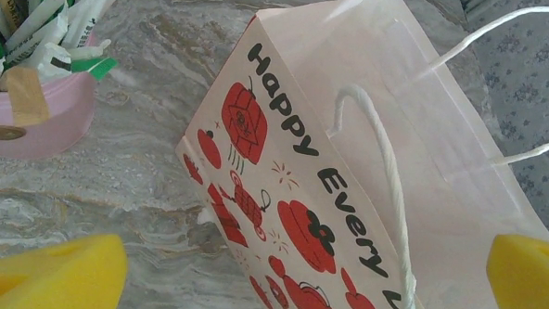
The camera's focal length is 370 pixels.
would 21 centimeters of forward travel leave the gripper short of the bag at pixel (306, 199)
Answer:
Nope
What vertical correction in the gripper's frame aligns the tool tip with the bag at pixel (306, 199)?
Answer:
Down by 6.5 centimeters
